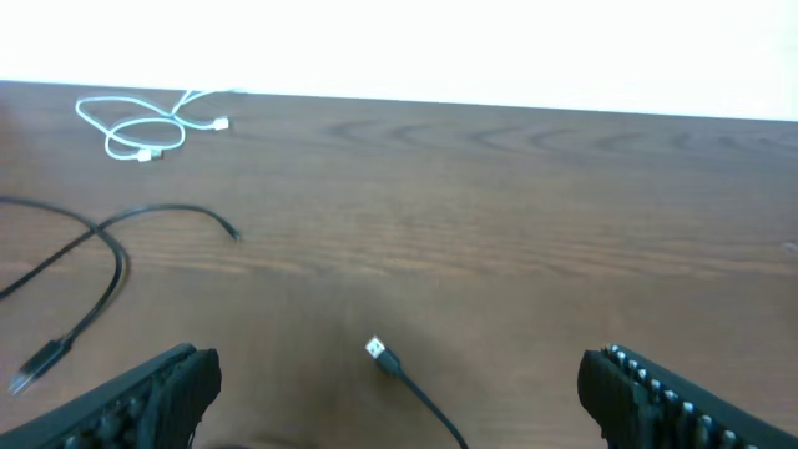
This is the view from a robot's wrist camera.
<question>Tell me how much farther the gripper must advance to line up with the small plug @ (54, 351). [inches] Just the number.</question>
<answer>7</answer>
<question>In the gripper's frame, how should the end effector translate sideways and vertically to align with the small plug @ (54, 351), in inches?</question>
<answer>11 to the left, 6 down</answer>
